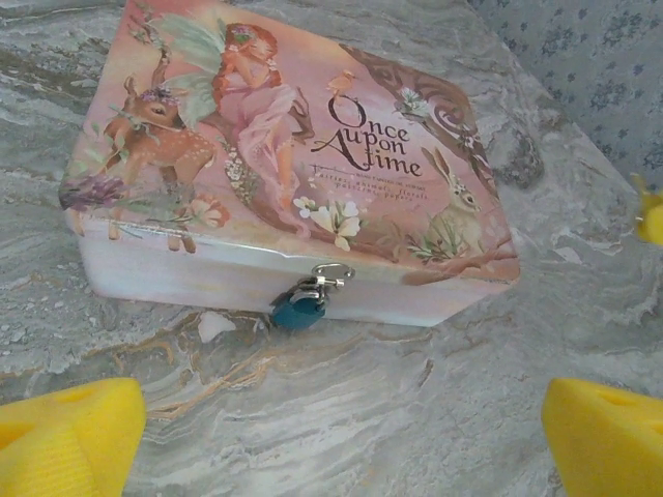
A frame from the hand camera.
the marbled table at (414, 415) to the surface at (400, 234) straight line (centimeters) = 13
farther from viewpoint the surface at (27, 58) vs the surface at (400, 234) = surface at (27, 58)
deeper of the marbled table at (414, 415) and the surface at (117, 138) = marbled table at (414, 415)
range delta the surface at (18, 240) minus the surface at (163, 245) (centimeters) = 5
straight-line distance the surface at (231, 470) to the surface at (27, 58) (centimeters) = 31
